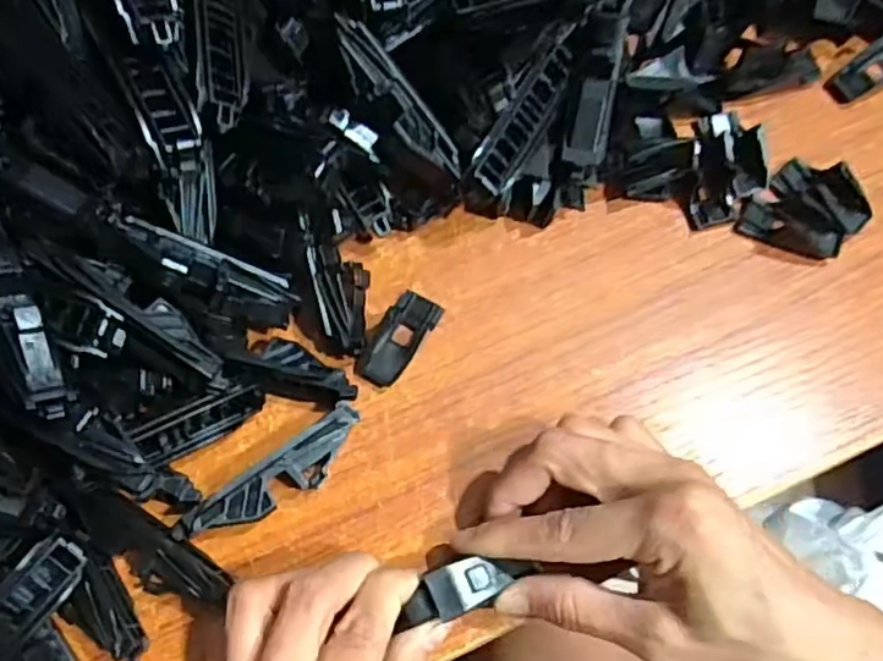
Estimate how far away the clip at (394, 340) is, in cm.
30.7
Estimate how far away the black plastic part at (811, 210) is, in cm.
31.9
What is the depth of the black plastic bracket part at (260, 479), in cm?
28.5
